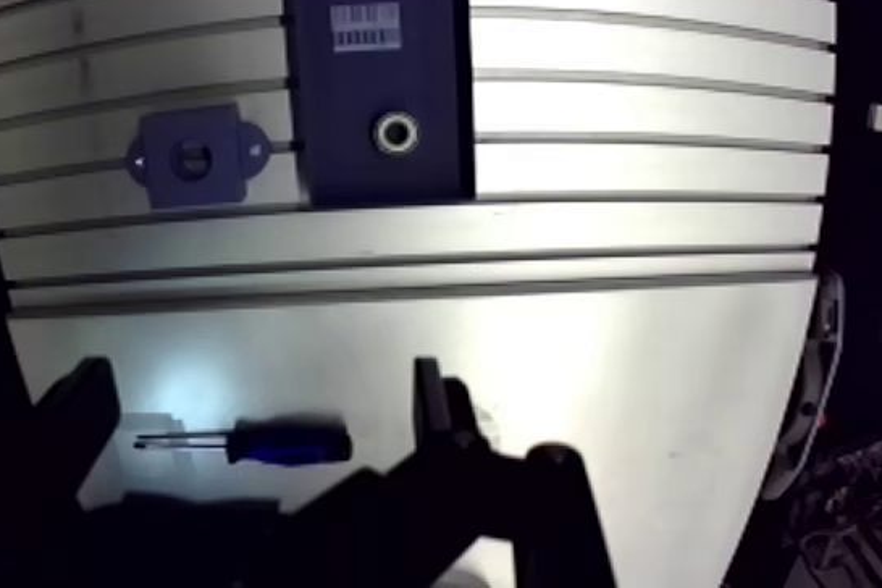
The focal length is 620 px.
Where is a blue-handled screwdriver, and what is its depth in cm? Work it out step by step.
Location: (265, 445)
Edges: (242, 419), (242, 461)
Apparent size = 461 − 419 = 42 px
Real size ≈ 3.9 cm
Depth = focal length × real size / apparent size = 620 × 3.9 / 42 = 57.6 cm
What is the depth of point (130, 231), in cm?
49.8
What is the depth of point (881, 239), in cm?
141.0
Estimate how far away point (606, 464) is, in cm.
57.8
